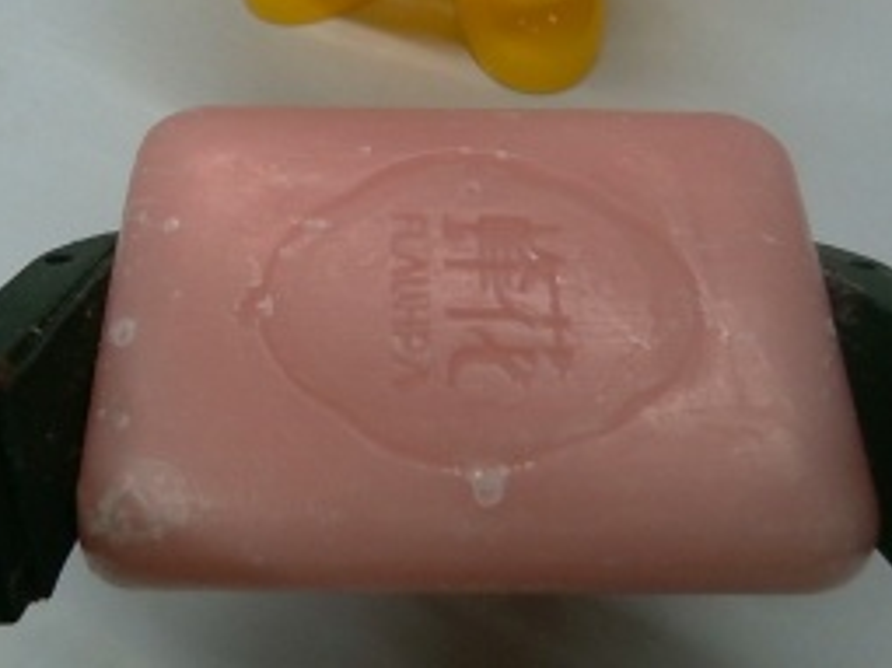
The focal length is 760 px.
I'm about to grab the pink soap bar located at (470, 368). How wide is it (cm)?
5cm

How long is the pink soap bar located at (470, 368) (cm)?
7cm

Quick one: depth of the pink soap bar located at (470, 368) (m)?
0.07m

